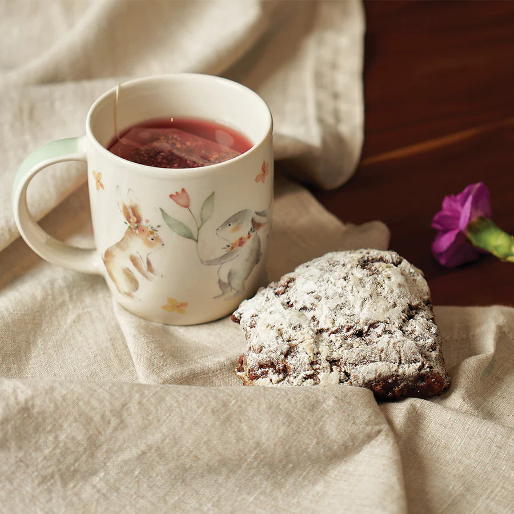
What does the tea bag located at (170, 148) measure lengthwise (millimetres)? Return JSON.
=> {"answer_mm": 61}
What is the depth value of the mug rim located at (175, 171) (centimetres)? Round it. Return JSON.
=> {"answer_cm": 43}
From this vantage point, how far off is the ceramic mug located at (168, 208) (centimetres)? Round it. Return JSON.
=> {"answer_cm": 44}
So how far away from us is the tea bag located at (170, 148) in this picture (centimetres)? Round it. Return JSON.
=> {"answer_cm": 47}
